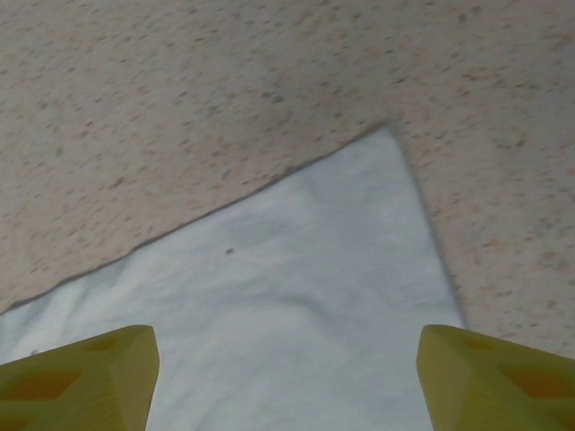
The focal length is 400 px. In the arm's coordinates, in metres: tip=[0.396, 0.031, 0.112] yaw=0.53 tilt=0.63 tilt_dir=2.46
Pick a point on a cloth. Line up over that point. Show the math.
Cloth: at (286, 304)
Where the gripper would land: (338, 295)
Error right in the picture ≈ -0.025 m
Error up in the picture ≈ -0.005 m
Picture right, in the arm's axes = (cos(yaw), sin(yaw)) = (cos(0.53), sin(0.53)) = (0.863, 0.506)
Picture up, in the arm's axes = (-sin(yaw), cos(yaw)) = (-0.506, 0.863)
Move = error right · picture right + error up · picture up = -0.025 · (0.863, 0.506) + (-0.005) · (-0.506, 0.863) = (-0.019, -0.017) m
New position = tip + move = (0.396, 0.031) + (-0.019, -0.017) = (0.377, 0.014) m
Distance to move = √((-0.019)² + (-0.017)²) = 0.025 m
Lined up already (within 0.02 m)? 0.025 ≥ 0.02, so no
